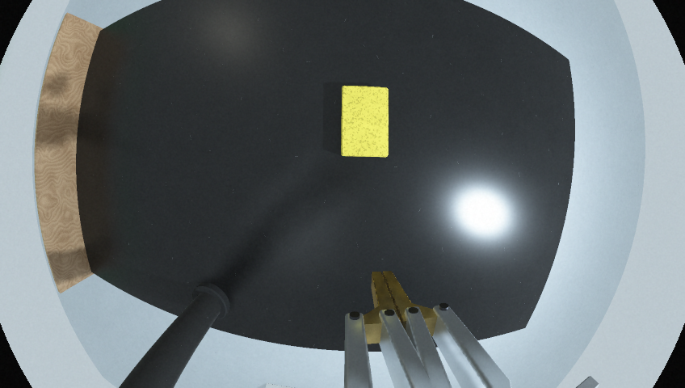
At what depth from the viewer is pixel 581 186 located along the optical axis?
1109 millimetres

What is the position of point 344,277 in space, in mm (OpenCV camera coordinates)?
(4, 156, 407)

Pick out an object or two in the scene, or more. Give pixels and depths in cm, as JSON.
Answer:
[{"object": "sponge", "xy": [364, 121], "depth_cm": 33.9}]

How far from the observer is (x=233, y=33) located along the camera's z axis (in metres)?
0.330

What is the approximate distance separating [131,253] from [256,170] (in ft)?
1.455

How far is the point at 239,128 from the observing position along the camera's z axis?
361mm

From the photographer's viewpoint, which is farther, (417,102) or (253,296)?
(253,296)

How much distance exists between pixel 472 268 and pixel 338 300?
0.289 metres

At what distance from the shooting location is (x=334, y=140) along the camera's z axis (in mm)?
368

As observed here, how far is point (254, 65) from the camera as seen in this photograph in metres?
0.343

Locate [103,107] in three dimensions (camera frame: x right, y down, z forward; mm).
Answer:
(-639, -233, 333)

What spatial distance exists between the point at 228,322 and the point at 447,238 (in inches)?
20.17

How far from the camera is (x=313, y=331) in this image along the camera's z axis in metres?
0.427

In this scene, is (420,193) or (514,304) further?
(514,304)

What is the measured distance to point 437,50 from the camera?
344 mm

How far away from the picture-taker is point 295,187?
1.243 ft

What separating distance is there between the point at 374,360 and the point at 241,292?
1.332 m
